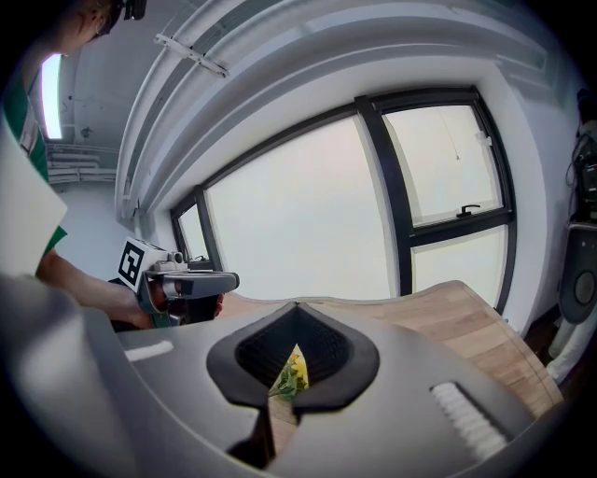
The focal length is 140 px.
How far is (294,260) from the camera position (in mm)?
1100

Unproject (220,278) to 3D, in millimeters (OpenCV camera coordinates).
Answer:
(-107, 61, 172)

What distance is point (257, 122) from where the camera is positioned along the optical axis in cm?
72.6

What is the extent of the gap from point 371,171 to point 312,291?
0.972 meters

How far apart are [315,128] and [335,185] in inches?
17.30

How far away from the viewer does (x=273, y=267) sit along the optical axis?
1190mm

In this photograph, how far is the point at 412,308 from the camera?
396 millimetres

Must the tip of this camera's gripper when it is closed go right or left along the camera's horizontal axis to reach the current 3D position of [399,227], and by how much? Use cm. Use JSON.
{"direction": "right", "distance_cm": 55.7}

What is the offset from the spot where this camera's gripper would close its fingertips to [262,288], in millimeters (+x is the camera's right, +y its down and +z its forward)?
(-351, 479, 1184)

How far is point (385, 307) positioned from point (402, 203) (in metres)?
0.541

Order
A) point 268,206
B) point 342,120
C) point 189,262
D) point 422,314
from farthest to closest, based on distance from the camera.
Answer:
point 189,262 > point 268,206 > point 342,120 > point 422,314

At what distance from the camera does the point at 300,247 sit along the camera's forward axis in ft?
3.477

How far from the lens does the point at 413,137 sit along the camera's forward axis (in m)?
0.622

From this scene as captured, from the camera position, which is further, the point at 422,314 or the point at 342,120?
the point at 342,120

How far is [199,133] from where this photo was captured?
837 millimetres

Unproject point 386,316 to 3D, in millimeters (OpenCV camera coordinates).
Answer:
(312, 294, 417)

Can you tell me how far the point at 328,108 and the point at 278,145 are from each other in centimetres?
45.1

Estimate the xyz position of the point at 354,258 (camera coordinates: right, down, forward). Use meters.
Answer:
(0.377, 0.164, 0.915)

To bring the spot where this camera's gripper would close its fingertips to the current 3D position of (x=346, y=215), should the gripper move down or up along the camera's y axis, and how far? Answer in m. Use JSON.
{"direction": "up", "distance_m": 0.177}

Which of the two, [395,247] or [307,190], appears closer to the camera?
[395,247]

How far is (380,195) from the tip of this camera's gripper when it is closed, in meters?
0.896

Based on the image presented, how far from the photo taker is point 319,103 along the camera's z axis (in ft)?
2.173

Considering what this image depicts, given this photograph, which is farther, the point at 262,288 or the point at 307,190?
the point at 262,288

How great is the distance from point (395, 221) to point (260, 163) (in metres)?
1.074

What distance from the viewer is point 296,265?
110.0 cm

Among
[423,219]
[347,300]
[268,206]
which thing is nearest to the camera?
[347,300]

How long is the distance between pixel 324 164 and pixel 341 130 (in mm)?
273
